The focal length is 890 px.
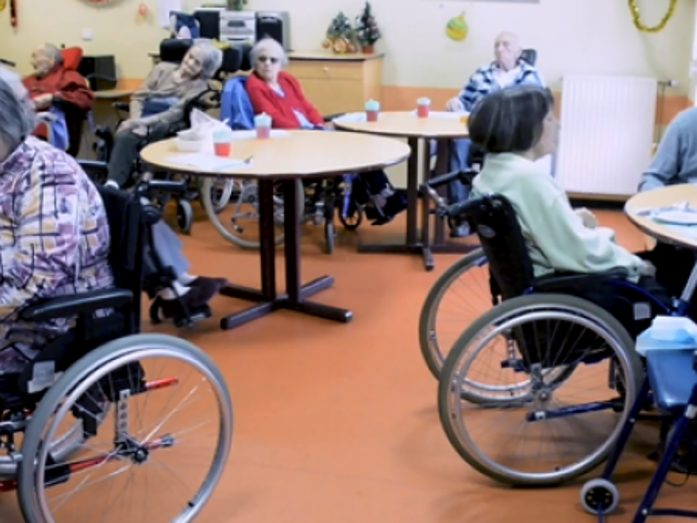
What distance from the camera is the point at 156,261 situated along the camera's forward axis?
2.39 m

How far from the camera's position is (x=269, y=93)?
4784mm

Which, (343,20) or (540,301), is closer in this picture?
(540,301)

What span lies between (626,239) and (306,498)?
3.17 metres

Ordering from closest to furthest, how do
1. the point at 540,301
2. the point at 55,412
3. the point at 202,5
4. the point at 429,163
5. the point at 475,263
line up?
the point at 55,412
the point at 540,301
the point at 475,263
the point at 429,163
the point at 202,5

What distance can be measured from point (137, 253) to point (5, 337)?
0.32m

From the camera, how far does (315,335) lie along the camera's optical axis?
3.54 m

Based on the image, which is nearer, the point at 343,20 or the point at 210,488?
the point at 210,488

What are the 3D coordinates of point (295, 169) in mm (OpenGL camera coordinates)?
(-193, 339, -3300)

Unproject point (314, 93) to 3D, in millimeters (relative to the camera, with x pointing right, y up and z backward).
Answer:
(-231, 1145, -6075)

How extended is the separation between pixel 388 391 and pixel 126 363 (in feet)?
4.03

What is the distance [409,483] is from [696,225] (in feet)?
3.47

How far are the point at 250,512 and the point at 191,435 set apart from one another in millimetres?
491

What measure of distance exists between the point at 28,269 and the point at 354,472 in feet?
3.54

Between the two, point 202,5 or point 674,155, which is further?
point 202,5

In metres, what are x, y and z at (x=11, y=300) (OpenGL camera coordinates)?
(-0.69, -0.08, -1.88)

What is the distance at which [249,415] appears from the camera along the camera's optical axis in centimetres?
285

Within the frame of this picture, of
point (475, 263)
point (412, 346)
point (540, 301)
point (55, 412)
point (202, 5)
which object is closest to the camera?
point (55, 412)

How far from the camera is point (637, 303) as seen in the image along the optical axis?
7.66 ft

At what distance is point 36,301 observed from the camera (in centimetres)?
190

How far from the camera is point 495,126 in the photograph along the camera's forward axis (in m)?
2.36

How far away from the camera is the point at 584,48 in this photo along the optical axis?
5943mm

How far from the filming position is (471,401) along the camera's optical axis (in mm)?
2610
